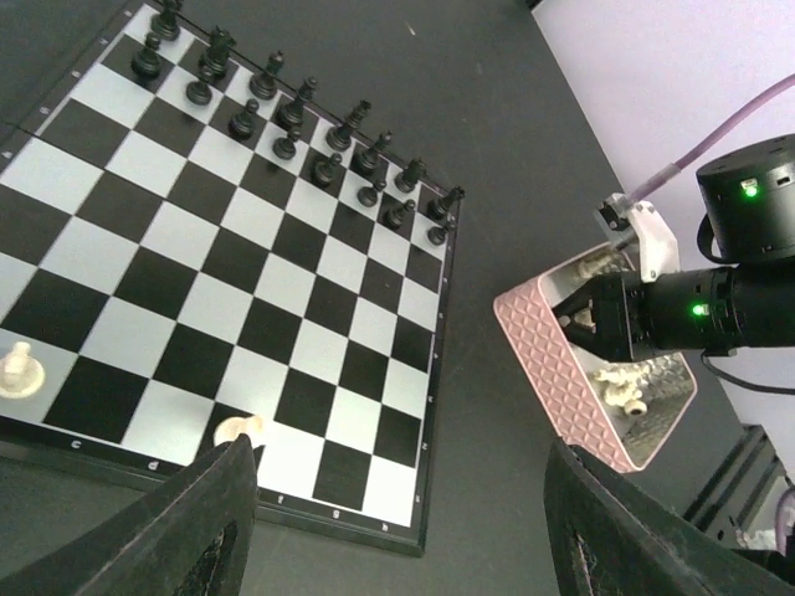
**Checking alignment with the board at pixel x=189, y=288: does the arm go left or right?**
Left, judging by the image.

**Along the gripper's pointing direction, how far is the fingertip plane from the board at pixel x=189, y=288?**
I'd say 15.9 centimeters.

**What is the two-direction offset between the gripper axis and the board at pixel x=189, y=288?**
It's 11.3 centimeters to the left and 3.3 centimeters down.

